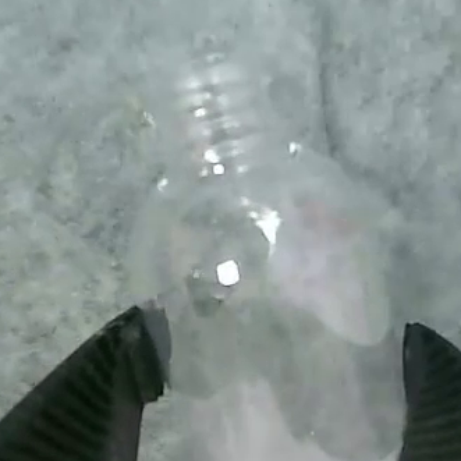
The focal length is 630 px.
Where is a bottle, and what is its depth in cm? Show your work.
Pixel: (258, 251)
Endpoints: (170, 322), (387, 298)
Size in pixels = sqrt((387 - 170)^2 + (322 - 298)^2) = 218 px
Physical size: about 4.5 cm
Distance from the camera = focal length * physical size / size in pixels = 630 * 4.5 / 218 = 13.0 cm
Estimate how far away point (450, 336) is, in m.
0.14
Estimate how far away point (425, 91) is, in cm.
12.3
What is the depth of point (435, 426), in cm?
9.8
